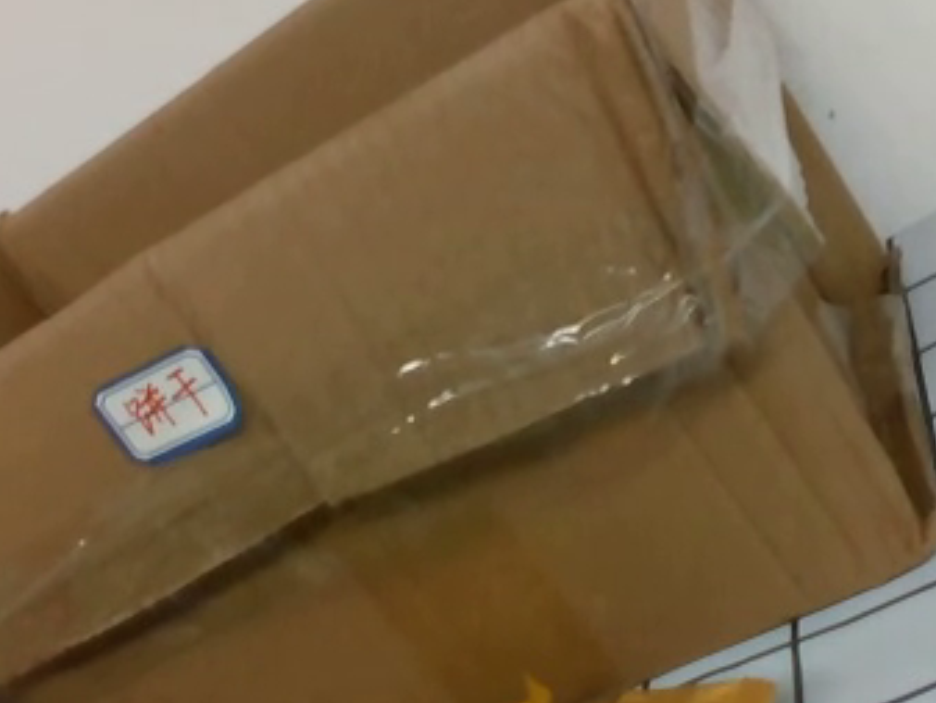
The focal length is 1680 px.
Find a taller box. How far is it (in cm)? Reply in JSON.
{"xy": [440, 379], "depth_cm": 41.1}
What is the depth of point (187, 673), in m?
0.499
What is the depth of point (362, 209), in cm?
38.4
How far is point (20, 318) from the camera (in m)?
0.605
